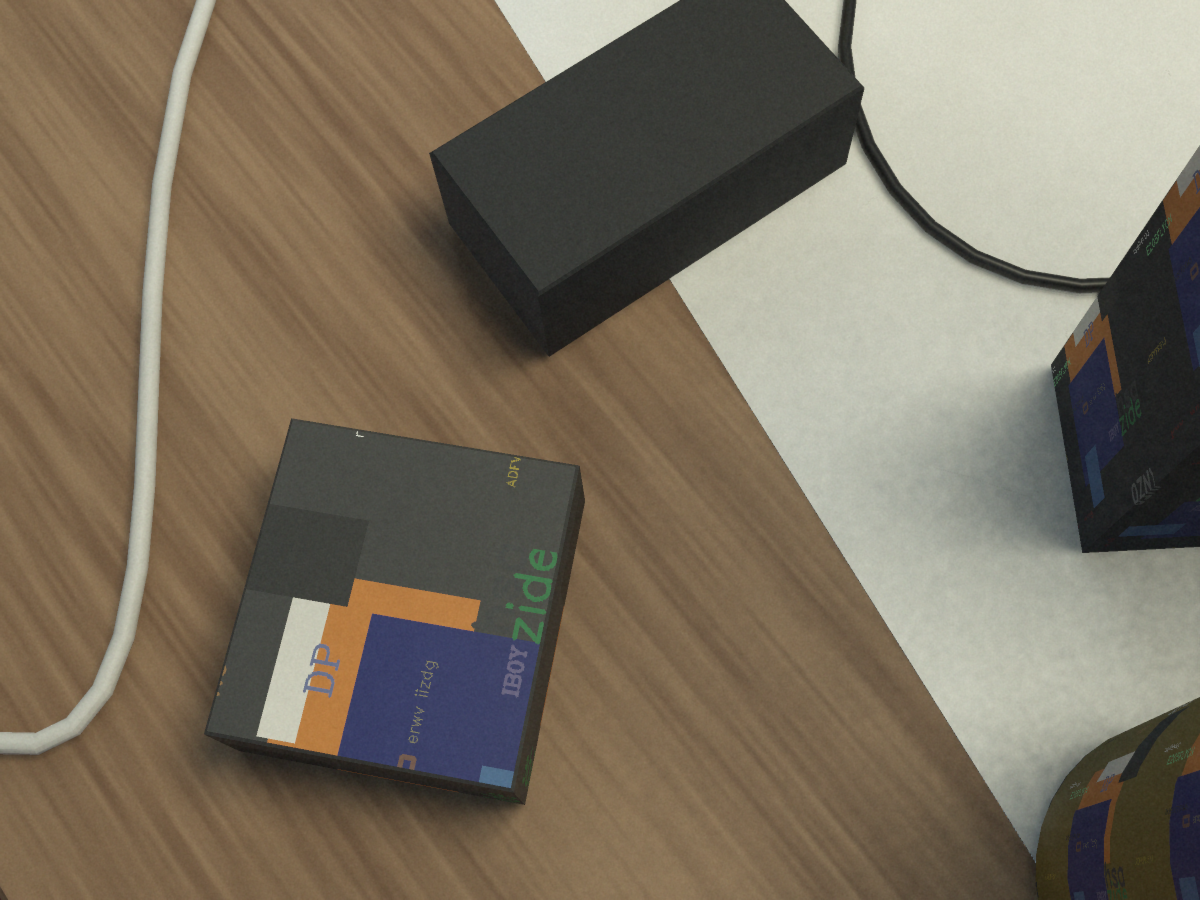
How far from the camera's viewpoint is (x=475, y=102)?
41.2cm

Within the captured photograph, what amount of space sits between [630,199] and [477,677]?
12.6 cm

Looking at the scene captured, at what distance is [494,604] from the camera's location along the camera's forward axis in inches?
12.98

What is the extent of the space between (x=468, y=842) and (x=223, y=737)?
0.065m

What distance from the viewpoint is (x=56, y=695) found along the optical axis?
35.7cm

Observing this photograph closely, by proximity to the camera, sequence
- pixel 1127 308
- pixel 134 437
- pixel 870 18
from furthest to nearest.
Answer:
1. pixel 870 18
2. pixel 134 437
3. pixel 1127 308

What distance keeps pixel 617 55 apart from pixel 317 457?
132mm

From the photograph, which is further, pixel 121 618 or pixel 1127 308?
pixel 121 618

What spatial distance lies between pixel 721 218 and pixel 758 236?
0.068 feet

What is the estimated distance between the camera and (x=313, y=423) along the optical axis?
1.139ft

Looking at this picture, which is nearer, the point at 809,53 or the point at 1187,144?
the point at 809,53

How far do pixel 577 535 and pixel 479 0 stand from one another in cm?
17.4

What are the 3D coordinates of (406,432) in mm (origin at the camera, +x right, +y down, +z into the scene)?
(-53, -5, 378)

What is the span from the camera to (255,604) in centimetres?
33.2

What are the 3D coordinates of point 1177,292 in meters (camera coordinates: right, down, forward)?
(0.119, -0.033, 0.288)

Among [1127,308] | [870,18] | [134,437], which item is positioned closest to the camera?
[1127,308]

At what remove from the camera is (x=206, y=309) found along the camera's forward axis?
1.289 ft

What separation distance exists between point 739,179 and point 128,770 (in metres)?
0.217

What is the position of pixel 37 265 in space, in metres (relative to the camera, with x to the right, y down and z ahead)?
(-0.161, -0.053, 0.400)

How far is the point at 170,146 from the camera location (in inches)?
15.95

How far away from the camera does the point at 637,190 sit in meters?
0.355

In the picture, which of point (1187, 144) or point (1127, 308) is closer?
point (1127, 308)

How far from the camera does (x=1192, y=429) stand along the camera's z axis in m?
0.284
